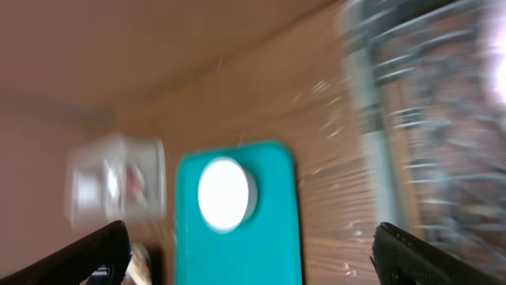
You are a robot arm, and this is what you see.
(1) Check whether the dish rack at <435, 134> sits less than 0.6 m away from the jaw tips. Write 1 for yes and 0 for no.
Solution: 1
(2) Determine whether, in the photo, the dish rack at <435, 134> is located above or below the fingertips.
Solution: above
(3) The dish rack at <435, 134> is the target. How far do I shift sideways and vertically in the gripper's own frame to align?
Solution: right by 0.223 m / down by 0.049 m
